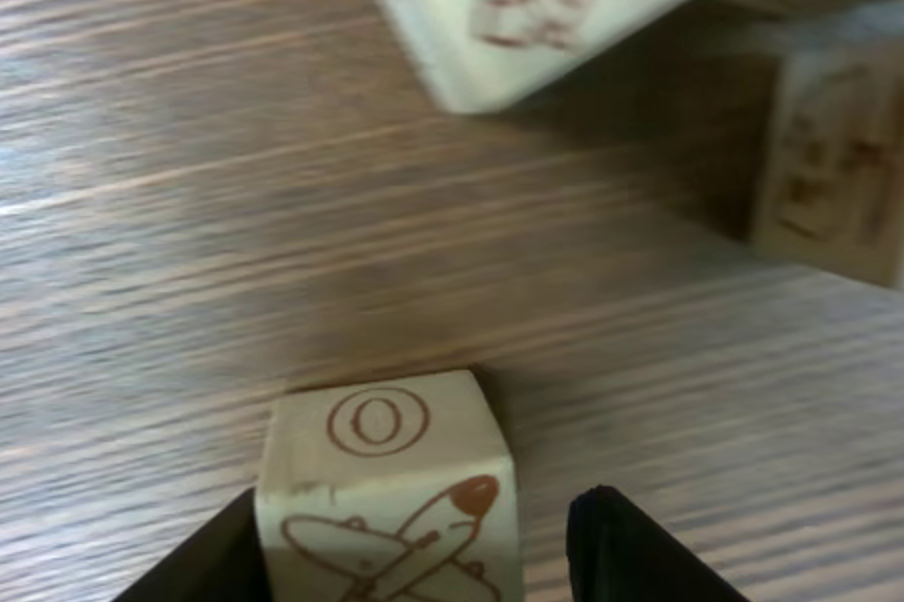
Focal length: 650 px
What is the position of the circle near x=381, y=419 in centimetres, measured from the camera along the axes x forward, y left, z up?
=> [9.1, 0.8, -1.8]
